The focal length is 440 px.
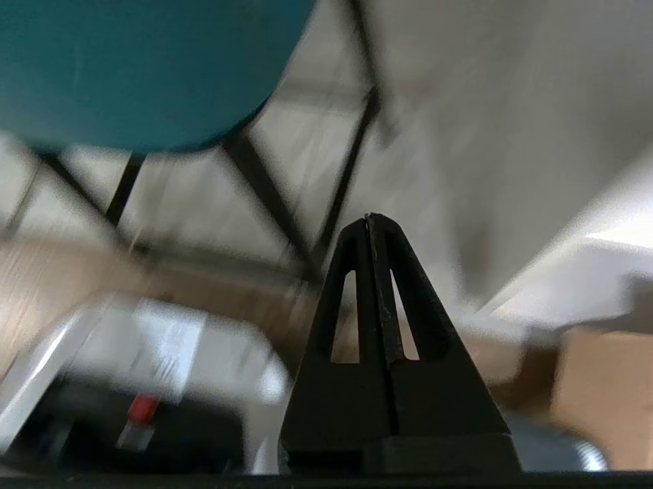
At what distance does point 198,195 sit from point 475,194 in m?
0.54

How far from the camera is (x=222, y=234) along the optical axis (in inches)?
33.69

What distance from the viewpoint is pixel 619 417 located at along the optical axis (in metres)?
0.49

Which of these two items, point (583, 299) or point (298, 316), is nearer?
point (583, 299)

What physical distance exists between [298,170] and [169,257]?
1.001 feet

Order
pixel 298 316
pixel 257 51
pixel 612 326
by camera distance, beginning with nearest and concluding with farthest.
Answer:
pixel 257 51
pixel 612 326
pixel 298 316

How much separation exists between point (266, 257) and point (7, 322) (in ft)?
1.72

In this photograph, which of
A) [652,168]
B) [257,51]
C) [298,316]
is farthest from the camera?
[298,316]

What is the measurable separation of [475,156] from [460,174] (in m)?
0.05

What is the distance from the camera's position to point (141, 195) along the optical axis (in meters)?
0.91

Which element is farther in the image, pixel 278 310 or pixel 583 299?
pixel 278 310

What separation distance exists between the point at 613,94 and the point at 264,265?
64.3 cm

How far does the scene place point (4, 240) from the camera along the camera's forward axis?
918mm

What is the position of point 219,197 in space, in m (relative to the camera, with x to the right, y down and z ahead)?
(-0.214, -0.094, 0.883)

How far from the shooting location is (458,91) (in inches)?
35.01

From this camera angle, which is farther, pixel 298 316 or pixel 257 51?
pixel 298 316

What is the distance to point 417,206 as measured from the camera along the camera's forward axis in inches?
32.36

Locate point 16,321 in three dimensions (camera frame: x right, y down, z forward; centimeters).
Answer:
(-60.3, 15.0, 85.5)

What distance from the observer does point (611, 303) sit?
0.61 meters

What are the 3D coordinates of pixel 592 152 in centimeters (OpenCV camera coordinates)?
(17.1, -5.9, 27.7)

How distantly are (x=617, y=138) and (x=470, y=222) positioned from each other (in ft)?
1.85

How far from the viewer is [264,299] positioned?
80.2cm

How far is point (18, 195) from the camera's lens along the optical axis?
3.117 ft
